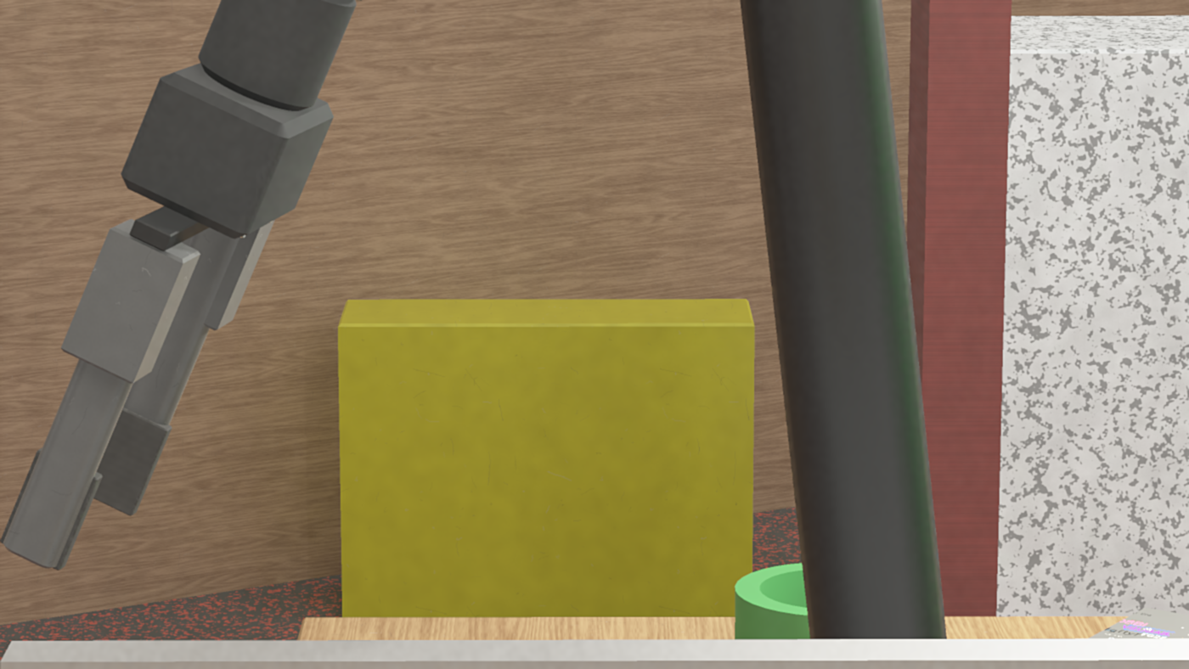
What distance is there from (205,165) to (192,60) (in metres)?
3.918

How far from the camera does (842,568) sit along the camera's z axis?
1.125 m

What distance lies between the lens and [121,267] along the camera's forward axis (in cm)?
109.7

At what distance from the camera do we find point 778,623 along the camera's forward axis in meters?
1.743

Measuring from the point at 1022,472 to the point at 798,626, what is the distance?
2313 millimetres

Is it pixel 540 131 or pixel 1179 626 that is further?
pixel 540 131

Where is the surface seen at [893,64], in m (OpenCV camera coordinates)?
(0.484, -0.437, 5.594)

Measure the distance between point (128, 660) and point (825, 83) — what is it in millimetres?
294

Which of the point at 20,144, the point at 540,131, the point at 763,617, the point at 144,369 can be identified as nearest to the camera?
the point at 144,369

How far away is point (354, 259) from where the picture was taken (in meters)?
5.175

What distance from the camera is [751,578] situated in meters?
1.800

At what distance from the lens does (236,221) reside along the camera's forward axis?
43.84 inches

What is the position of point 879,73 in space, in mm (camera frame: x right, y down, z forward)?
(91, -83, 1101)

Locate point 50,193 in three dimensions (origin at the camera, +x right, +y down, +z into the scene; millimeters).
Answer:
(-773, -200, 4918)

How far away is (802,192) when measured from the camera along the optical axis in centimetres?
110.1

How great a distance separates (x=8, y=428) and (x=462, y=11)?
92.3cm

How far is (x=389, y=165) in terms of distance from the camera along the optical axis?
5176mm

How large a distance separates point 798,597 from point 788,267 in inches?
28.58

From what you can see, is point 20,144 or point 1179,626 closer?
point 1179,626

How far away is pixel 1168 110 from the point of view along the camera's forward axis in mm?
3930

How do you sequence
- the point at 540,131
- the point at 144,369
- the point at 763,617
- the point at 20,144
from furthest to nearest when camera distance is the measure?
the point at 540,131
the point at 20,144
the point at 763,617
the point at 144,369

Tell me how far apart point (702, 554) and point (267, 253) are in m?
0.782
